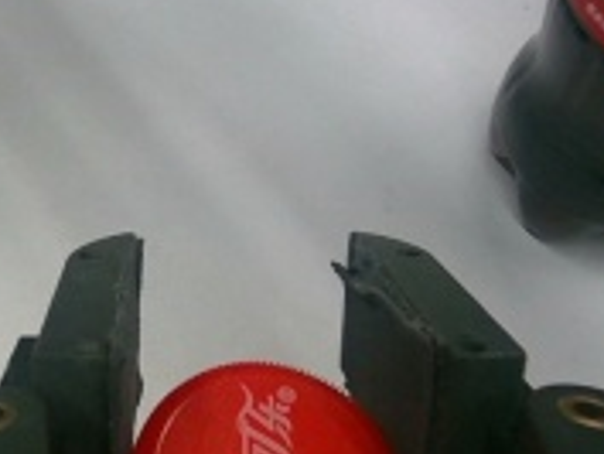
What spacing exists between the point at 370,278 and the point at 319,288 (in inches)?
4.16

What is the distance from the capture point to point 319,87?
23.3 cm

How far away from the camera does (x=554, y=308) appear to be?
200 mm

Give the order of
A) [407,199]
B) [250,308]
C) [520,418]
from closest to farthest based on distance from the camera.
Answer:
[520,418] < [250,308] < [407,199]

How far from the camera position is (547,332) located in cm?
19.6

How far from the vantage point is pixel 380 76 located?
236mm

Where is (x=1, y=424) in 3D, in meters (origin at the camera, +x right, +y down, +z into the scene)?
(-0.026, 0.017, 0.062)

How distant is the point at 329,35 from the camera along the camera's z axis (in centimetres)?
24.4

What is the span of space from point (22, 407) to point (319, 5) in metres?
0.210

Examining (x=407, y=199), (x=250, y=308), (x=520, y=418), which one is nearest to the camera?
(x=520, y=418)

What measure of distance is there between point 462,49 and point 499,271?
7.8 cm

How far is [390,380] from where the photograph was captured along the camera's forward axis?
0.280 ft

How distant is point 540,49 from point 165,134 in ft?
0.336

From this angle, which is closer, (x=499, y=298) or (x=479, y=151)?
(x=499, y=298)

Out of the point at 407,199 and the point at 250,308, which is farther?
the point at 407,199

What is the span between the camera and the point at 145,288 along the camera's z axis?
0.635 ft

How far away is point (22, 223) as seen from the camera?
0.201m

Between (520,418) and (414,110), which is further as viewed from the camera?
(414,110)

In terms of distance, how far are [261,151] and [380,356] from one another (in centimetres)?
13.8

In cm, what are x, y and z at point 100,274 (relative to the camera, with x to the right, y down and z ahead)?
(-2.3, 0.6, 8.4)

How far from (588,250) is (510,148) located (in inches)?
1.40

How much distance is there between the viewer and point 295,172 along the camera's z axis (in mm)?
216

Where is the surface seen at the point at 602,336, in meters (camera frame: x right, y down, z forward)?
(0.073, 0.027, 0.197)
